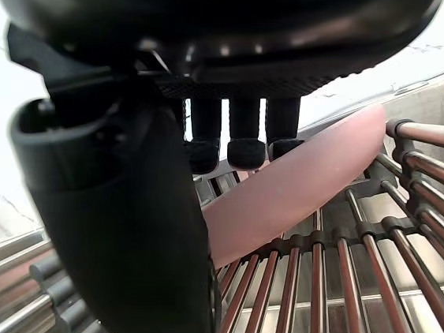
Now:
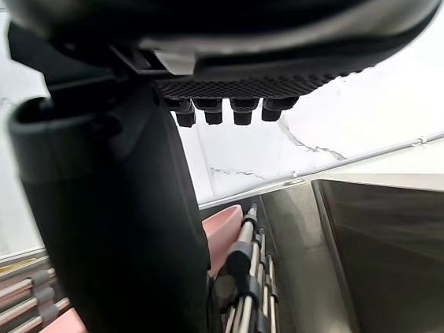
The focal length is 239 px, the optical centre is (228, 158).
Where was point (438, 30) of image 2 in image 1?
out of view
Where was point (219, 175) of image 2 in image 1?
hidden
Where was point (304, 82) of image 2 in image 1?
on the gripper
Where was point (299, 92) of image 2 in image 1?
on the gripper
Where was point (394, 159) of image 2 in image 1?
out of view
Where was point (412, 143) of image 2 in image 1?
out of view
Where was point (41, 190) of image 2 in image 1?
on the gripper
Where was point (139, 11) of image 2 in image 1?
on the gripper
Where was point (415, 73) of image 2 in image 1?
out of view
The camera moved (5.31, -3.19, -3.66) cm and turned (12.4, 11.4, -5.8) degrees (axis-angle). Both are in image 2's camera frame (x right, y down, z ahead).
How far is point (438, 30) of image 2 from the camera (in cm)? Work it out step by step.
Same point in image 1: out of view, so can't triangulate
Estimated depth ≈ 40.6 cm
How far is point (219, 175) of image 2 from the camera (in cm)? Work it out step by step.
Same point in image 1: hidden, so can't triangulate
Estimated depth ≈ 45.5 cm
